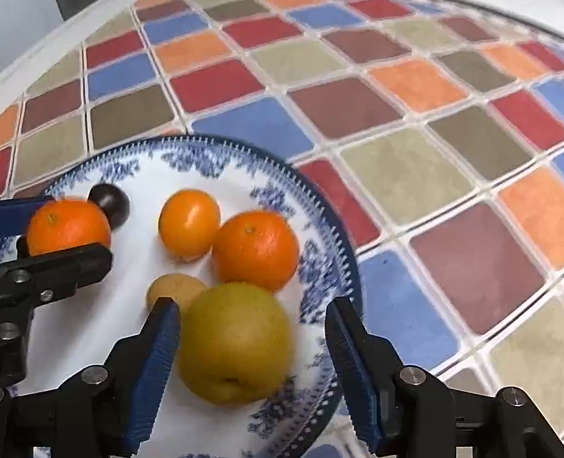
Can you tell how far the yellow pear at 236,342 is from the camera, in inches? 5 inches
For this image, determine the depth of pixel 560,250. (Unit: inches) 7 inches
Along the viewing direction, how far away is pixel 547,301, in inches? 6 inches
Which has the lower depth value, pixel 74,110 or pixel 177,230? Pixel 177,230
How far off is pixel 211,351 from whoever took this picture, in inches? 5 inches
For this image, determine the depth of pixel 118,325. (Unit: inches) 7 inches
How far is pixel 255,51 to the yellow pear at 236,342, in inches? 11 inches
